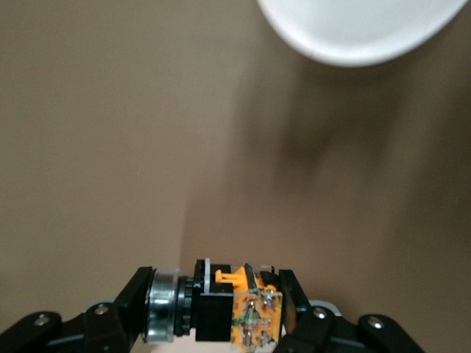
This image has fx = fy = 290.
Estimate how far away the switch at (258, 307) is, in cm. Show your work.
Actual span ≈ 2.4 cm
Endpoints: (232, 314), (282, 301)
Apparent span = √((282 - 232)² + (314 - 301)²) = 52 px
Depth = focal length · actual span / apparent span = 290 · 2.4 / 52 = 13.4 cm
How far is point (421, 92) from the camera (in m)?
0.270
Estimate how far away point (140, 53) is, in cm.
28.9
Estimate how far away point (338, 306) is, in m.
0.386
